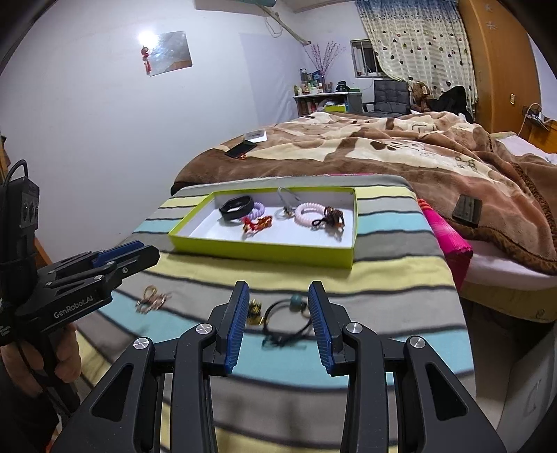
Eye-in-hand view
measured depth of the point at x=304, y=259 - 25 centimeters
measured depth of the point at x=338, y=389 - 13 centimeters
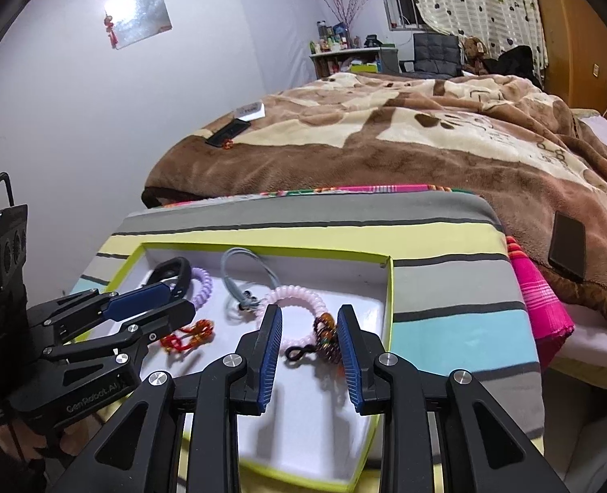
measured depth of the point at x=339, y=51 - 176 centimeters
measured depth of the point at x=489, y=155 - 40 centimeters
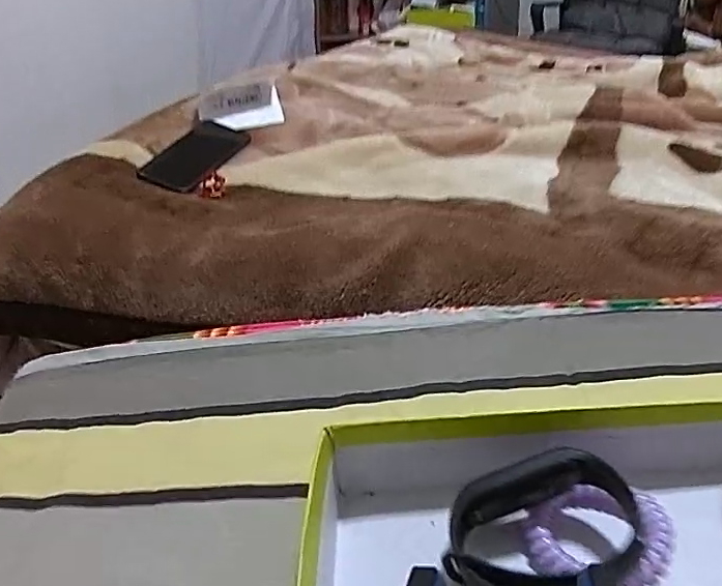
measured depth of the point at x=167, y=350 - 33 centimeters
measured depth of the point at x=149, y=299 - 57 centimeters
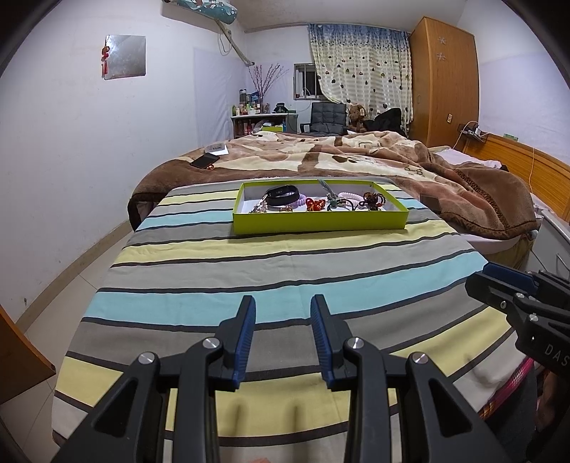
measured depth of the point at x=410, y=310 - 19 centimeters
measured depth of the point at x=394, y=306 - 20 centimeters
